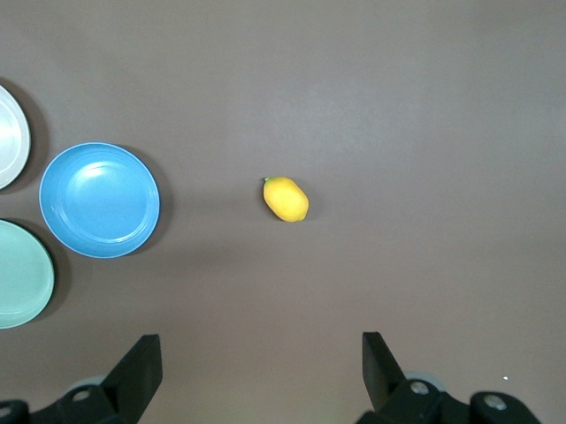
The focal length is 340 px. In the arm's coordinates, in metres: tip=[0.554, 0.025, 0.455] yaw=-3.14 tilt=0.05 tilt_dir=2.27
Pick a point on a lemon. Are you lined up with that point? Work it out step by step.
Lemon: pixel (286, 199)
Spot straight below the gripper: (268, 206)
Gap right in the image ≈ 0.030 m
Gap up in the image ≈ 0.019 m
Image right, in the arm's axes = (cos(yaw), sin(yaw)) = (cos(-3.14), sin(-3.14)) = (-1.000, -0.002)
Image up, in the arm's axes = (-sin(yaw), cos(yaw)) = (0.002, -1.000)
Move = gap right × image right + gap up × image up = 0.030 × (-1.000, -0.002) + 0.019 × (0.002, -1.000) = (-0.030, -0.019) m
New position = tip + move = (0.554, 0.025) + (-0.030, -0.019) = (0.524, 0.006) m
Distance to move = √((-0.030)² + (-0.019)²) = 0.036 m
Lined up (within 0.02 m)? 0.036 ≥ 0.02, so no
